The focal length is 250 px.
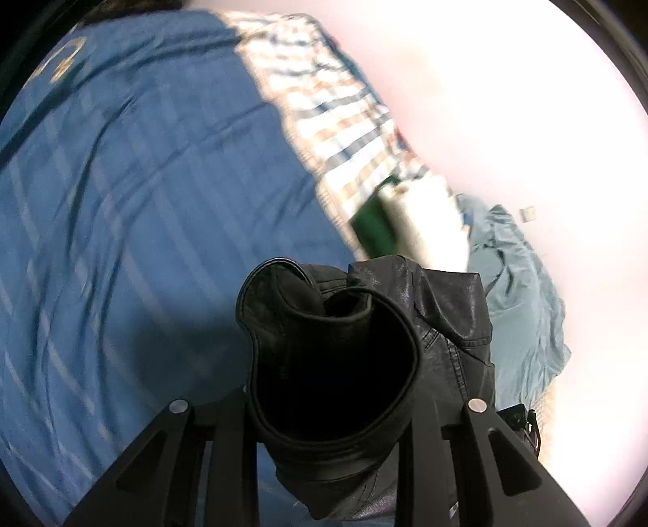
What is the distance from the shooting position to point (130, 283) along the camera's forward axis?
20.1 cm

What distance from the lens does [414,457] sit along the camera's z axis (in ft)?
0.17

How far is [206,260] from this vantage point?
273mm

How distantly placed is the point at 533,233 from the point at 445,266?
817mm

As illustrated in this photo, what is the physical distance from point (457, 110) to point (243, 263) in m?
0.91

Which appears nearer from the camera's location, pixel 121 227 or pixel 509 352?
pixel 121 227

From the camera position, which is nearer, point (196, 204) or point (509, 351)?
point (196, 204)

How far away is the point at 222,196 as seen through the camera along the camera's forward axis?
30.4 centimetres

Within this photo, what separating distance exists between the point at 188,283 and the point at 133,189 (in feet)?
0.44

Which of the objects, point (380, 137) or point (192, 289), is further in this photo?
point (380, 137)

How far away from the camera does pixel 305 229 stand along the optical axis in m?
0.40

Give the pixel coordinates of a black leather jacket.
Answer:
[365, 324]

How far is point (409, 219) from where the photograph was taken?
1.395 feet

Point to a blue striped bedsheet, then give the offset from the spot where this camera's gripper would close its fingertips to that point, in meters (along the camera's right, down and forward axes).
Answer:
(142, 223), offset (-0.203, -0.093, 0.089)

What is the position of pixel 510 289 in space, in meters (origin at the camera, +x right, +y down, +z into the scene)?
(0.629, 0.045, 0.681)

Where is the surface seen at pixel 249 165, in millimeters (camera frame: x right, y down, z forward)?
(-115, -169, 344)

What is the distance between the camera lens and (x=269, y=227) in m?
0.35

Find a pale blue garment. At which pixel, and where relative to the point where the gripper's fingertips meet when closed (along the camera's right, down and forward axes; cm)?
[523, 292], offset (66.8, 1.9, 52.1)

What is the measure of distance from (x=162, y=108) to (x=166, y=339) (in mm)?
317

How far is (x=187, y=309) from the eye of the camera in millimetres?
246

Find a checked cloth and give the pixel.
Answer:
(324,110)
